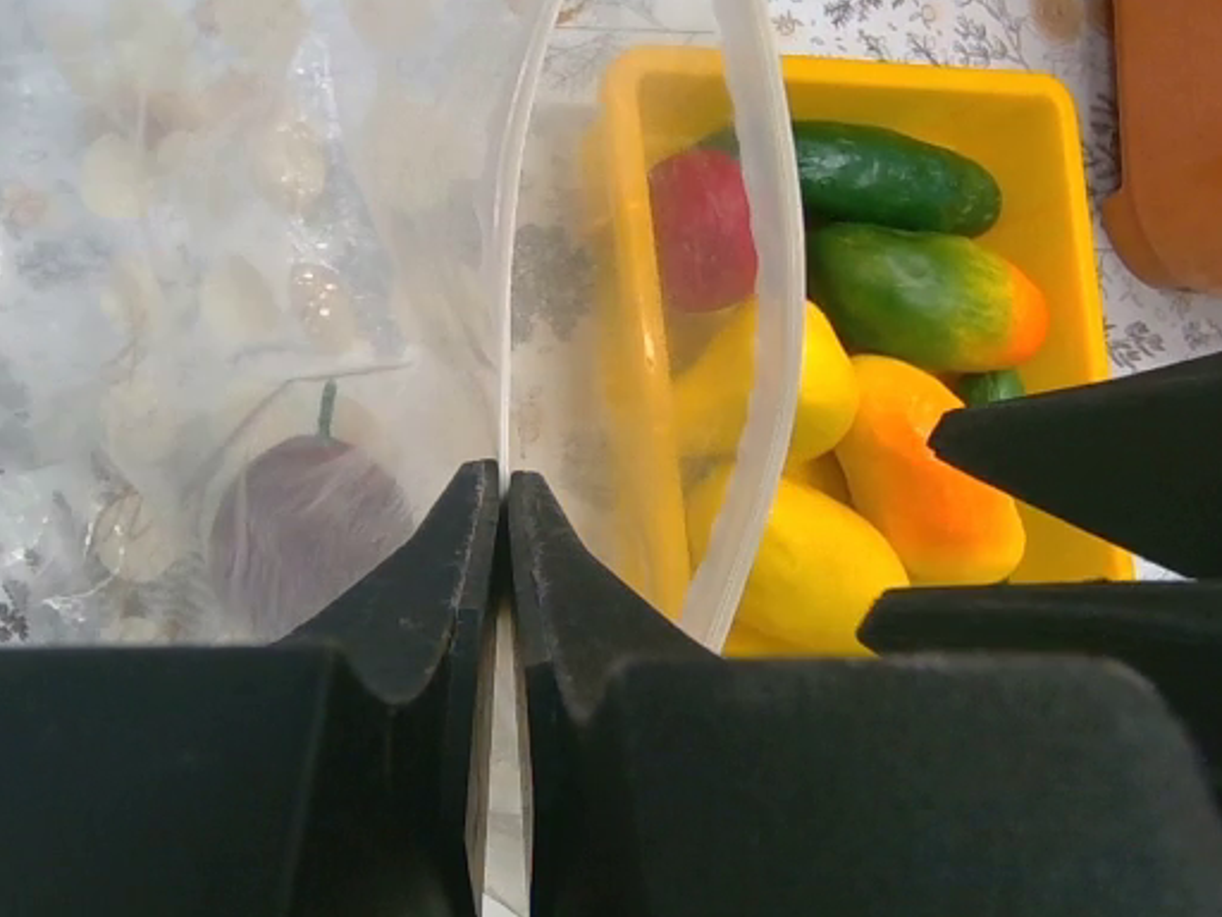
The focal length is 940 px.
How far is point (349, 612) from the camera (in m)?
0.087
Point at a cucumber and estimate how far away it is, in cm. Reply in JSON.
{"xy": [881, 177], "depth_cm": 41.4}
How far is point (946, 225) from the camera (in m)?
0.436
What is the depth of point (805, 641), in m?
0.383
